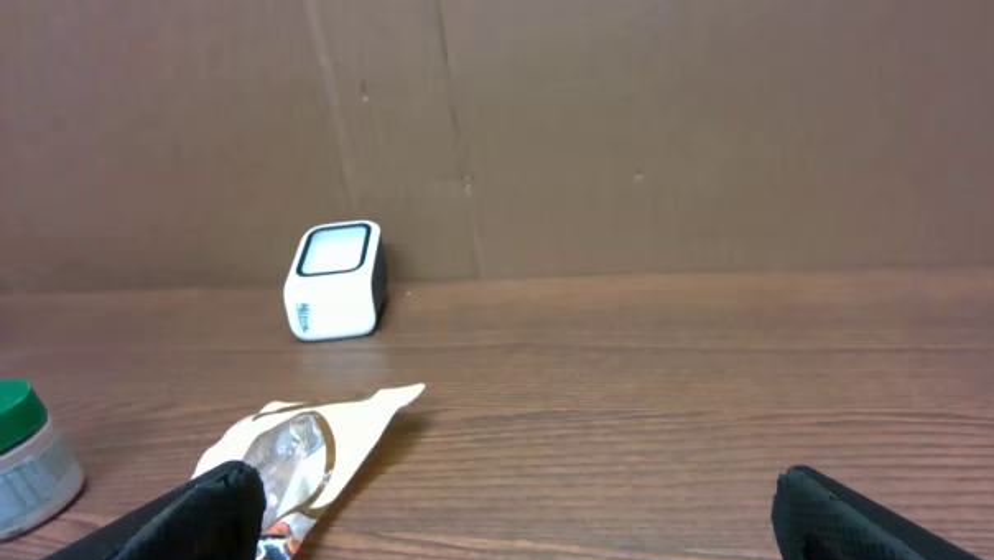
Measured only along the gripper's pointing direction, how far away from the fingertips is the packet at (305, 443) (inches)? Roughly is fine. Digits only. 8
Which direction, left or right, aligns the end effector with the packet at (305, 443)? left
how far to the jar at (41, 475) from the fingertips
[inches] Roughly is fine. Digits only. 16
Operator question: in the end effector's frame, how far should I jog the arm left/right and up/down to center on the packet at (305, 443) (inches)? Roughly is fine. 5 left, 6 down
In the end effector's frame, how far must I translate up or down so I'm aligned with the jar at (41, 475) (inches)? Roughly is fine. 7 down
